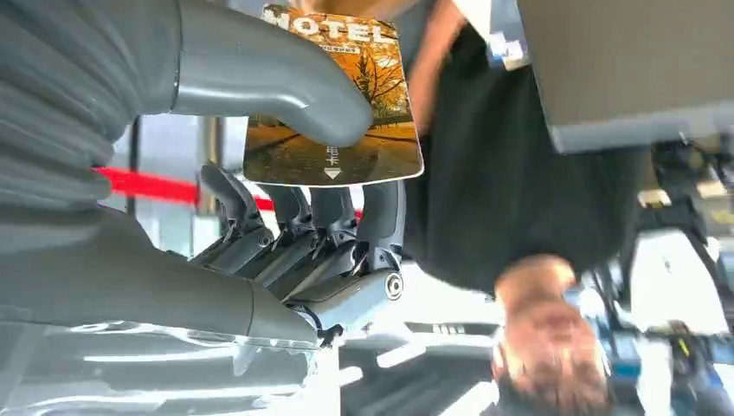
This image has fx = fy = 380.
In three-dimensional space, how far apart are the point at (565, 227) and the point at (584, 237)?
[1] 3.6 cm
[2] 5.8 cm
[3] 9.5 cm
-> [1] 3.6 cm
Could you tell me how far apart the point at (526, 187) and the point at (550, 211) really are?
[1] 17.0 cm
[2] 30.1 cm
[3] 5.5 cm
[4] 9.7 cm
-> [3] 5.5 cm
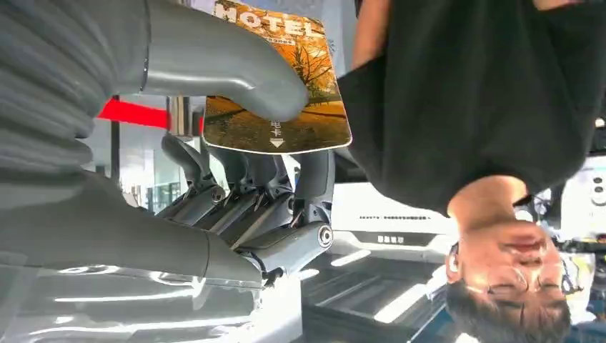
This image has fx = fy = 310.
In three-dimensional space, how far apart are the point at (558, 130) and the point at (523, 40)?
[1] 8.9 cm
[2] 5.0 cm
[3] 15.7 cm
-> [3] 15.7 cm
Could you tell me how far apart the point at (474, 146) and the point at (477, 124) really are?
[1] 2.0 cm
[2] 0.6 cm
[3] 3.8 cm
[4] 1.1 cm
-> [3] 3.8 cm
